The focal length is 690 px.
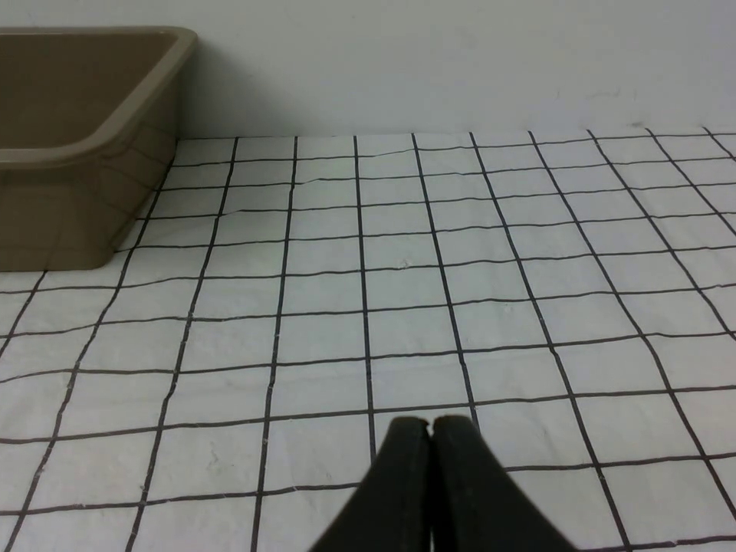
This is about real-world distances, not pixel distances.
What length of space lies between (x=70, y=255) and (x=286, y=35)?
0.238 meters

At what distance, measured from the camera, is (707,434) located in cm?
30.9

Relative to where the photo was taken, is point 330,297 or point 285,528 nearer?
point 285,528

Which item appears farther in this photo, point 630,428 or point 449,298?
point 449,298

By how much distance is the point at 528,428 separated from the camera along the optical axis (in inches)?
12.44

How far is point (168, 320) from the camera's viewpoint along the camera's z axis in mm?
393

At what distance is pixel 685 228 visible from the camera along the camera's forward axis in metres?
0.450

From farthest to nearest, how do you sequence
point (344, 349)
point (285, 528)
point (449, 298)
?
point (449, 298)
point (344, 349)
point (285, 528)

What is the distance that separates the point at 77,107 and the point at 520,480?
1.486 feet

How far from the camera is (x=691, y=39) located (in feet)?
1.750

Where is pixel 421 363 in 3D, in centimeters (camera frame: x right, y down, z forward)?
(2.7, 4.5, 35.4)

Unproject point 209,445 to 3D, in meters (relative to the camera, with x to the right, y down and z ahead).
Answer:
(-0.071, 0.076, 0.317)

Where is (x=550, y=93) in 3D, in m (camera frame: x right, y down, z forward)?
(0.149, -0.149, 0.562)

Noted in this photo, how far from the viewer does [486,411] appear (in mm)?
325

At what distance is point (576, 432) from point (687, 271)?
15.7cm

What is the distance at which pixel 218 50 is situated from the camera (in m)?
0.553

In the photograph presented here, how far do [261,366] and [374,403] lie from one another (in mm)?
64

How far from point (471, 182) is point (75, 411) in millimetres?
307

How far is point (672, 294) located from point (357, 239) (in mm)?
196

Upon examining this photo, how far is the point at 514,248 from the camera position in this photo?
1.436ft

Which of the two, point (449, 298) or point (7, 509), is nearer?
point (7, 509)

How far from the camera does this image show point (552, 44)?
0.539m

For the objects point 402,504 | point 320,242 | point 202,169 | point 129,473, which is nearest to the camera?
point 402,504
